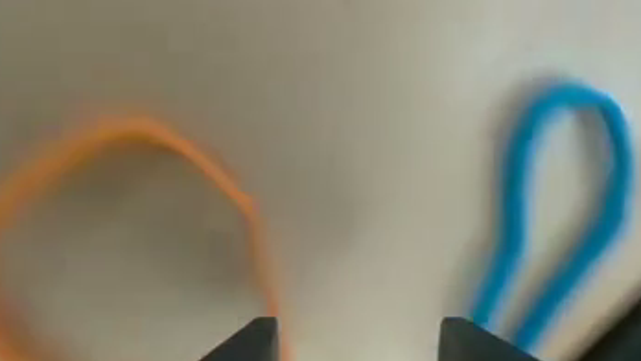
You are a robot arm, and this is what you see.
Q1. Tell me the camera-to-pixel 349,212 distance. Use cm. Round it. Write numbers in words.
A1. Eleven centimetres

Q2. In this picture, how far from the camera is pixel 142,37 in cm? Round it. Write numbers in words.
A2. Eight centimetres

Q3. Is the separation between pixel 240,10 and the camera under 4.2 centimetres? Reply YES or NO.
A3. NO

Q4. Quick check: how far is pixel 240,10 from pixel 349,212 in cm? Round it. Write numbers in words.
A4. Four centimetres

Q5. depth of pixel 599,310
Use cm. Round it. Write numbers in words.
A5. Sixteen centimetres

